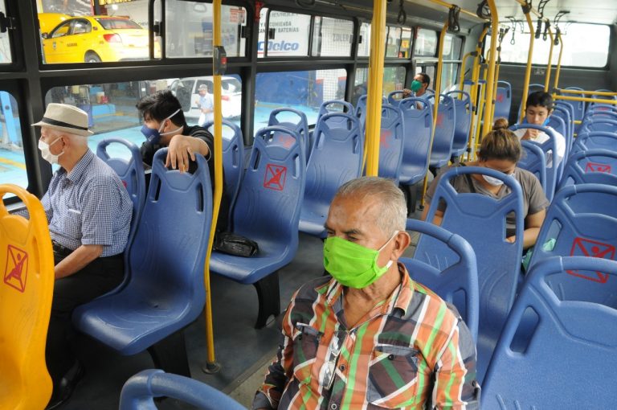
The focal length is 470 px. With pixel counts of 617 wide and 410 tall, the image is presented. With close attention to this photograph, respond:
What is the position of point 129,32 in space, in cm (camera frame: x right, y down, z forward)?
(-135, -131, 356)

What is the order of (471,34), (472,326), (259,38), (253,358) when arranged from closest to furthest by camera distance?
1. (472,326)
2. (253,358)
3. (259,38)
4. (471,34)

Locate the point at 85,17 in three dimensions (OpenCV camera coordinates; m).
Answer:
(-1.54, -1.29, 3.24)

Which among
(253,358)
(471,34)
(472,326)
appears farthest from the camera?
(471,34)

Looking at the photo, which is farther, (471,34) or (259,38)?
(471,34)

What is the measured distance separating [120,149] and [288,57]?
2284 mm

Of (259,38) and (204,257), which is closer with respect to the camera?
(204,257)

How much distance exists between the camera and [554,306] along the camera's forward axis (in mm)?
1296

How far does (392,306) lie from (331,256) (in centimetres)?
22

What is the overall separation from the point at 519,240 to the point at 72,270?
2.13 m

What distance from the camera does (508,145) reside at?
2.58m

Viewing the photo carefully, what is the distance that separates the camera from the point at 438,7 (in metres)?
7.14

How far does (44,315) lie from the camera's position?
65.1 inches

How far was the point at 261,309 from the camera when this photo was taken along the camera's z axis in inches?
119

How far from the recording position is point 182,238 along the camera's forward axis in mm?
2426

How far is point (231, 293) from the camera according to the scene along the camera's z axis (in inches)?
139

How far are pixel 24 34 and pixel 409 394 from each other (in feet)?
9.63

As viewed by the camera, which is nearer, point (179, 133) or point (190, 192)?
point (190, 192)

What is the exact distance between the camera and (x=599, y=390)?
1.23 m

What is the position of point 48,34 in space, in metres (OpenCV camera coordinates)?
(-1.65, -1.08, 2.99)

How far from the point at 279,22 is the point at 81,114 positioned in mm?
3248

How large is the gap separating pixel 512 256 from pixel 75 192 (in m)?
2.15

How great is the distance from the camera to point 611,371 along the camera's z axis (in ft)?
3.95
